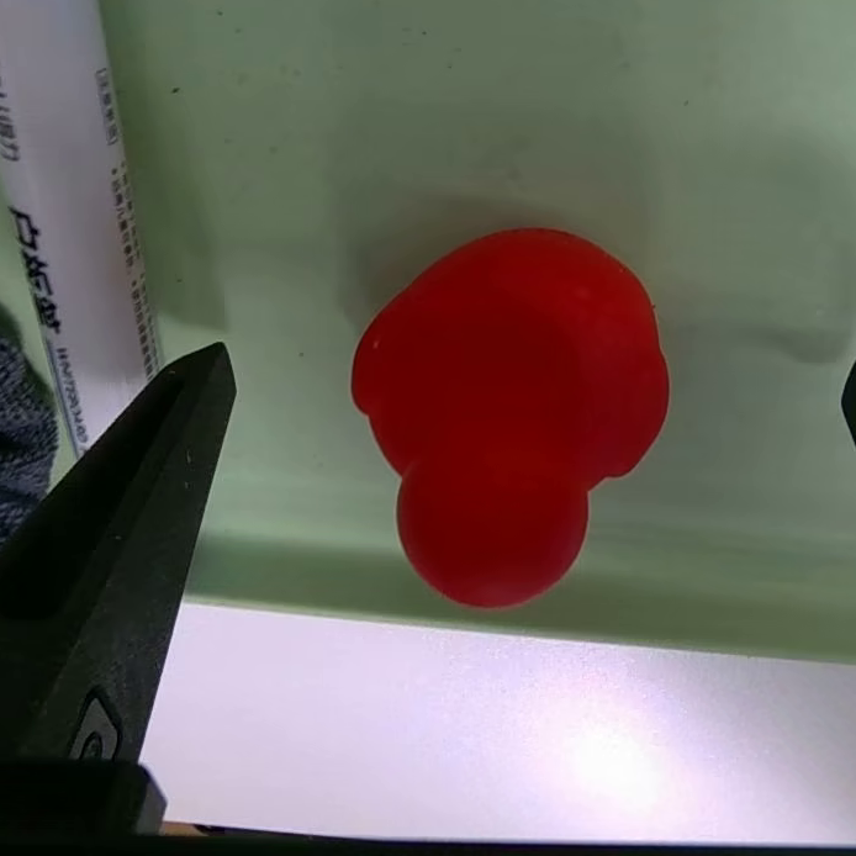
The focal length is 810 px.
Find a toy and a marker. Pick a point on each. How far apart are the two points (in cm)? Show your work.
Toy: pixel (512, 407), depth ≈ 10.4 cm
Marker: pixel (47, 201), depth ≈ 10.4 cm
Difference in the image plane ≈ 6.6 cm
Depth difference = 10.4 - 10.4 = 0.0 cm
Total distance = √(difference in the image plane² + depth difference²) = √(6.6² + 0.0²) = 6.6 cm
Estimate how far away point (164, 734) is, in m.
0.214
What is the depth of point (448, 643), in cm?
18.5
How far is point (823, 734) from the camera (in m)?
0.202
